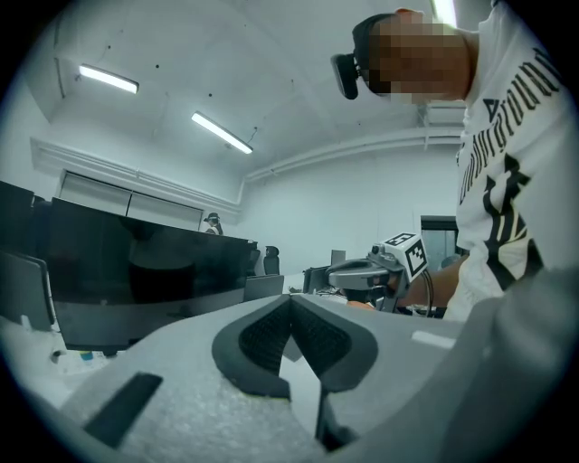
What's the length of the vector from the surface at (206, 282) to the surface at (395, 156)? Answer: Roughly 2.82 meters.
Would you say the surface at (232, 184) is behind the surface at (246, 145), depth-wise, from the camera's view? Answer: Yes.
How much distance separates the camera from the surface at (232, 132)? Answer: Roughly 2.50 meters.
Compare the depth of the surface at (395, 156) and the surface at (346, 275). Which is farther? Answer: The surface at (395, 156).
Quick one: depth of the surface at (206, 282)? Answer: Roughly 0.39 meters.
